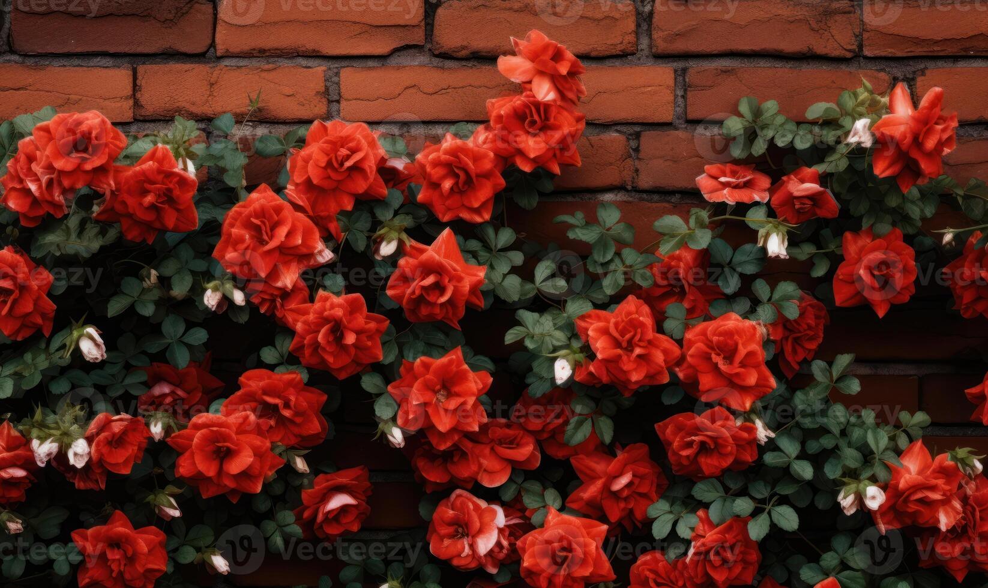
Find the distance between the red rose located at <269, 241> and the camera.
~103.3 cm
From where this photo was taken, how far away is the surface at <779, 63>?
~116.9 cm
Straight-line distance, the red rose bloom located at <335, 172> to the red brick located at <771, 85>?
~45.2 cm
